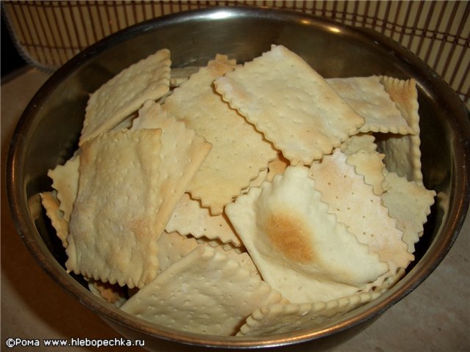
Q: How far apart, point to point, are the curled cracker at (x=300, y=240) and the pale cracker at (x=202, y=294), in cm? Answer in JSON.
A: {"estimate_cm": 5.0}
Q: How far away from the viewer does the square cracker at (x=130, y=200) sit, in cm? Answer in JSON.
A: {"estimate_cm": 37.4}
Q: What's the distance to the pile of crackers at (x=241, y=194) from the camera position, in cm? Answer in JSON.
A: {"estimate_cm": 38.5}
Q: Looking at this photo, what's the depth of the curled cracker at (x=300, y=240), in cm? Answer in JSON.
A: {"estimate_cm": 35.3}
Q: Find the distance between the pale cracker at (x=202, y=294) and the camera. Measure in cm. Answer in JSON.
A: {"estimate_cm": 35.1}
